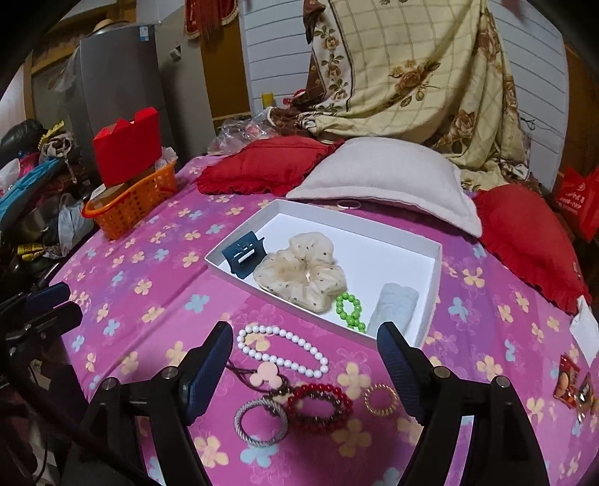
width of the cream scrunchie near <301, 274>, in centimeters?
Somewhere near 11.0 cm.
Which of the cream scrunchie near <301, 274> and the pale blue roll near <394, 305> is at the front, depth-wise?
The pale blue roll is the nearer one.
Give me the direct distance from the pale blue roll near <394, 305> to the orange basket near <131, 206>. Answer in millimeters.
About 656 mm.
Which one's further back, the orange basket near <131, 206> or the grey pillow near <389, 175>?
It would be the orange basket.
